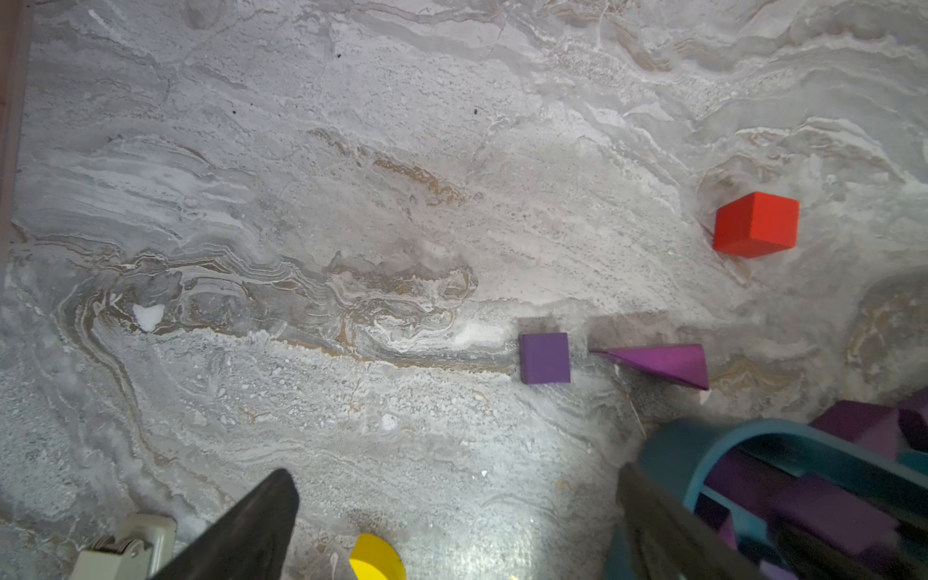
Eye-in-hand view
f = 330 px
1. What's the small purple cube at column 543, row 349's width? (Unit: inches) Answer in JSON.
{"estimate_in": 1.2}
